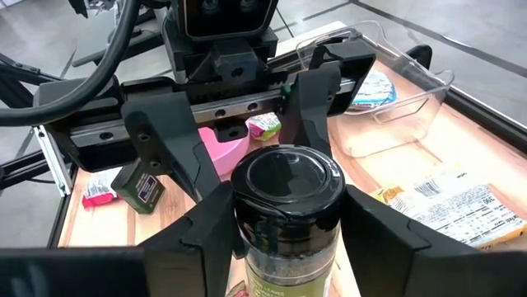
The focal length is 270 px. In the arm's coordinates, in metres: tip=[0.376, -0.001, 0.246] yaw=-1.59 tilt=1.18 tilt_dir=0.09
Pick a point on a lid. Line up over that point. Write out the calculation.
Lid: pixel (288, 183)
Where the gripper would land: (289, 195)
Offset right in the picture ≈ 0.002 m
Offset up in the picture ≈ -0.003 m
Picture right, in the arm's axes = (cos(yaw), sin(yaw)) = (cos(-1.59), sin(-1.59)) = (-0.019, -1.000)
Picture up, in the arm's axes = (-sin(yaw), cos(yaw)) = (1.000, -0.019)
Move = offset right · picture right + offset up · picture up = 0.002 · (-0.019, -1.000) + (-0.003) · (1.000, -0.019) = (-0.003, -0.002) m
Goal = tip + move = (0.376, -0.001) + (-0.003, -0.002) = (0.373, -0.003) m
Length of the move = √((-0.003)² + (-0.002)²) = 0.004 m
Lined up already (within 0.02 m)? 0.004 < 0.02, so yes
